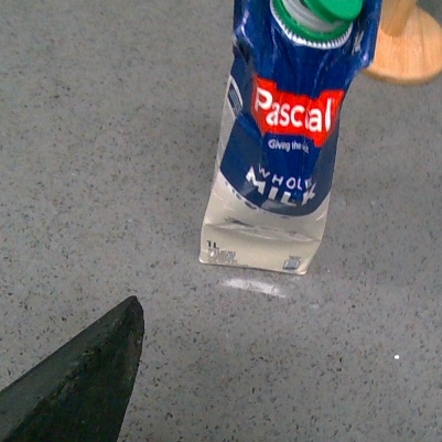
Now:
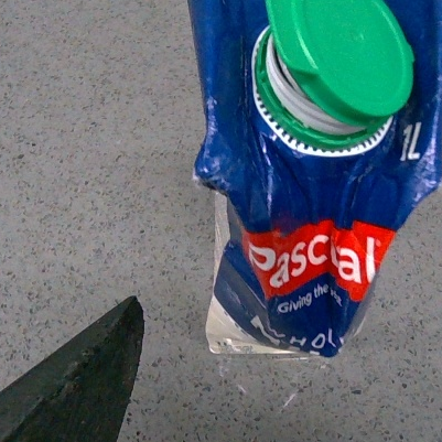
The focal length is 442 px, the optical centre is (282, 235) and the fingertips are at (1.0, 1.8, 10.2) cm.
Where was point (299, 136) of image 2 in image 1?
[294, 29]
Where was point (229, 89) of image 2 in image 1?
out of view
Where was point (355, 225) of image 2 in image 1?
[321, 94]
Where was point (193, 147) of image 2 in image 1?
[202, 108]
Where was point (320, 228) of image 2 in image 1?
[300, 99]
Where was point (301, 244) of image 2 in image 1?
[287, 105]
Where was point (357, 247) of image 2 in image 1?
[321, 107]
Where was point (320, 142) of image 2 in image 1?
[305, 34]
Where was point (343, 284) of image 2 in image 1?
[310, 135]
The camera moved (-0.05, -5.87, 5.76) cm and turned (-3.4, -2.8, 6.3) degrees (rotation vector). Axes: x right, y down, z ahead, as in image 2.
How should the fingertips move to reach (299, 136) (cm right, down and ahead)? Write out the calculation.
Same point in image 1: (294, 29)
Lens distortion: small
Without the rotation = (294, 29) rotated by (3.4, 2.8, -6.3) degrees = (291, -5)
Disparity in y = -5 − 136 = -141 px
Pixels from centre = -5 − 235 = -240 px
Depth = (focal length × move down − pixels from centre × move ahead) ÷ disparity = (442 × (-5.87) − (-240) × 5.76) ÷ (-141) = (-2594.54 − (-1382.4)) ÷ (-141) = -1212.14 ÷ (-141) = 8.6 cm
Right of the camera = (x − centre x) × depth ÷ focal length = (299 − 282) × 8.6 ÷ 442 = 0.3 cm
Down from the camera = (y − centre y) × depth ÷ focal length = (136 − 235) × 8.6 ÷ 442 = -1.9 cm
Offset = (right, down, depth) − fingertips = (0.3, -1.9, 8.6) − (1.0, 1.8, 10.2) = (-0.7, -3.7, -1.6) cm
Between the fingers? no
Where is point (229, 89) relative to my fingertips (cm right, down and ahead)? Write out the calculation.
Same point in image 1: out of view, so can't triangulate
Depth by eye ≈ 8.2 cm
Right of the camera = (x − centre x) × depth ÷ focal length = (229 − 282) × 8.2 ÷ 442 = -1.0 cm
Down from the camera = (y − centre y) × depth ÷ focal length = (89 − 235) × 8.2 ÷ 442 = -2.7 cm
Offset = (right, down, depth) − fingertips = (-1.0, -2.7, 8.2) − (1.0, 1.8, 10.2) = (-2.0, -4.5, -2.0) cm
Between the fingers? no
